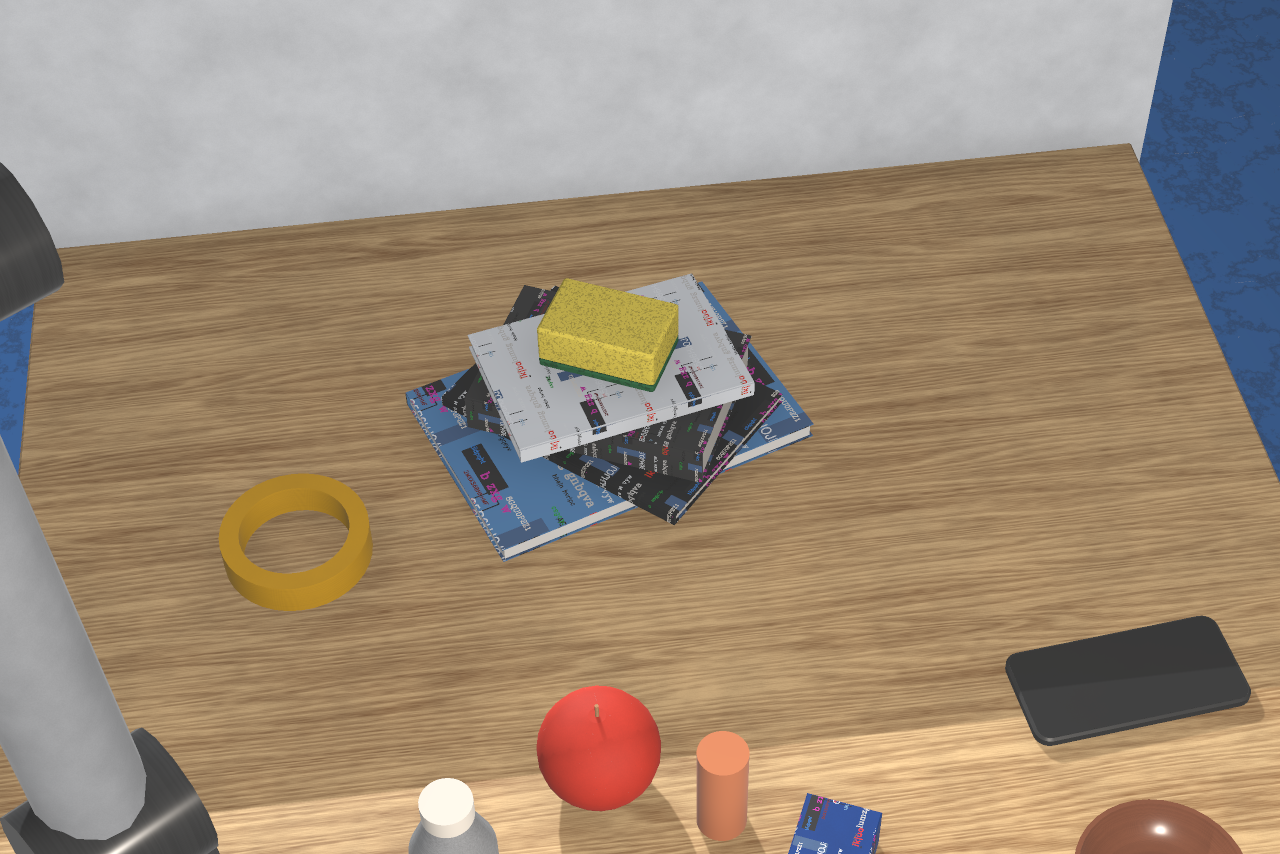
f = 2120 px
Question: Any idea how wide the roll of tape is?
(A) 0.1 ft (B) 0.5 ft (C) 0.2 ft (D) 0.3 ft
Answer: D

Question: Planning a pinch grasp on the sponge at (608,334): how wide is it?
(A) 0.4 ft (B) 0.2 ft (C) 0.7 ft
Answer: B

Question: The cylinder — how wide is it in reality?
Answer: 0.1 ft

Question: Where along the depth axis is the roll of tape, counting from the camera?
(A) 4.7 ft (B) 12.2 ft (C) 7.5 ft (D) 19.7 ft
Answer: A

